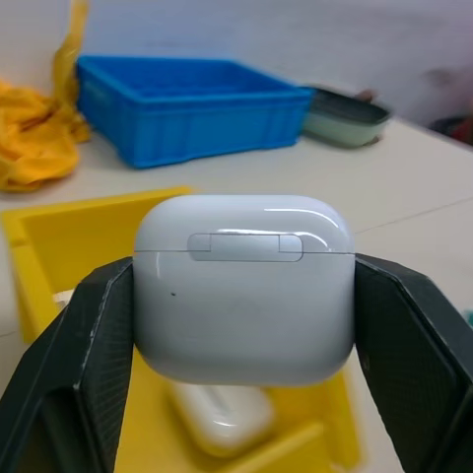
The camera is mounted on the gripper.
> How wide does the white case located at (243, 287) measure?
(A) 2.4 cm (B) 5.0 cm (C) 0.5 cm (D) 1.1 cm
(B)
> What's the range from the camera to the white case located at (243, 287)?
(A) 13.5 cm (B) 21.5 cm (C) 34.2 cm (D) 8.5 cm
(D)
